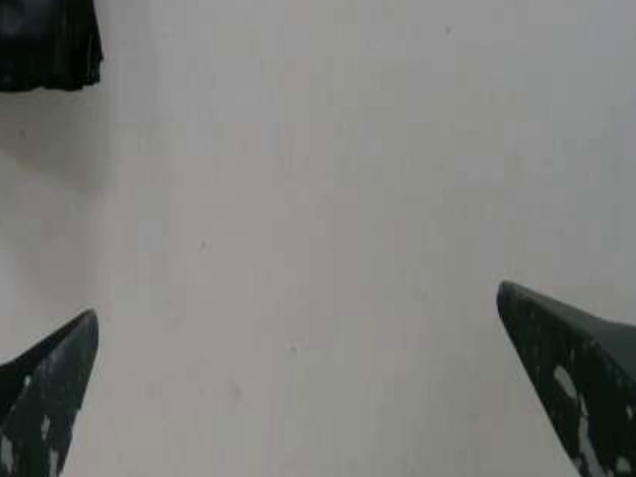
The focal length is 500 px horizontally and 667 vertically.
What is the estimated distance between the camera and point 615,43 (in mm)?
481

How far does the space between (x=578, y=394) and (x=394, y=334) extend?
1.467ft

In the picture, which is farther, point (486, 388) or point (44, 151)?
point (486, 388)

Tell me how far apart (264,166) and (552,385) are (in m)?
0.374

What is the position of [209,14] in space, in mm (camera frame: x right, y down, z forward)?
(-92, -141, 414)

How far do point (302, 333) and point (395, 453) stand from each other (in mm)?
176

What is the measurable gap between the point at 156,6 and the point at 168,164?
0.103 m

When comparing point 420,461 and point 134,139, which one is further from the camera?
point 420,461

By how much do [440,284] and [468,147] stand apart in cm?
11.0

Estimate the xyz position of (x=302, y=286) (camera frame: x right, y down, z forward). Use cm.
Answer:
(-1.8, 3.7, 50.9)

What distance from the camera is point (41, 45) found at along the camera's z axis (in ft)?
1.070

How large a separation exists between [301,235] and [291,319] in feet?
0.239

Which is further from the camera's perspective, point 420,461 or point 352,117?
point 420,461

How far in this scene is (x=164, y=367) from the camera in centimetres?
51.6

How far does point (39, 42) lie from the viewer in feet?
1.069

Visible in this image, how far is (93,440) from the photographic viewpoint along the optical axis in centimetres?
53.2

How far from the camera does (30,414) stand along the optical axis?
86 mm

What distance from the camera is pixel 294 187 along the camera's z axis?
0.474 metres

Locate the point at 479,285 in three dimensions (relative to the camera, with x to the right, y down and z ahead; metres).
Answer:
(0.167, 0.038, 0.541)

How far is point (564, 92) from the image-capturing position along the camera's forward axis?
48.8 centimetres

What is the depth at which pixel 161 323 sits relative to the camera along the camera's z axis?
0.499 metres
